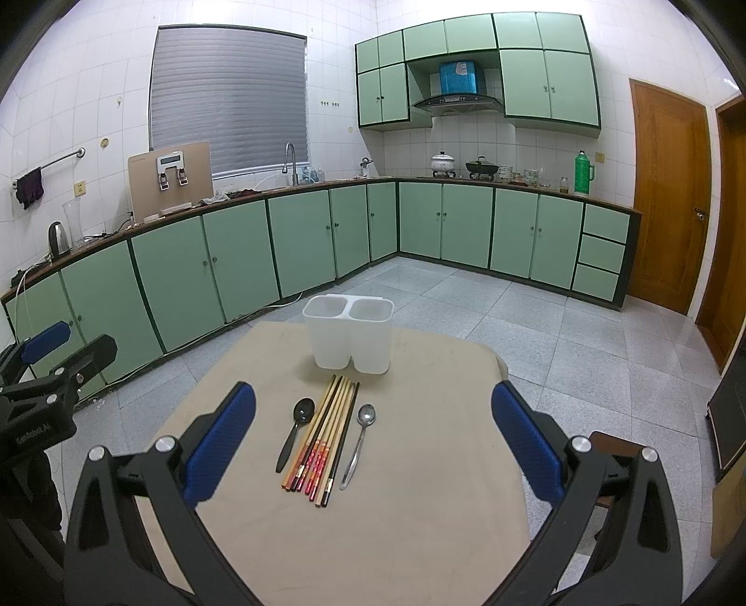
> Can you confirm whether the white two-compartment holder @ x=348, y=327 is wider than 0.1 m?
yes
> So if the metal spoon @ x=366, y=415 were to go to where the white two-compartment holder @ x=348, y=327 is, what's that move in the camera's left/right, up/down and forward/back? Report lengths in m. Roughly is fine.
left: 0.03, up: 0.13, forward: 0.05
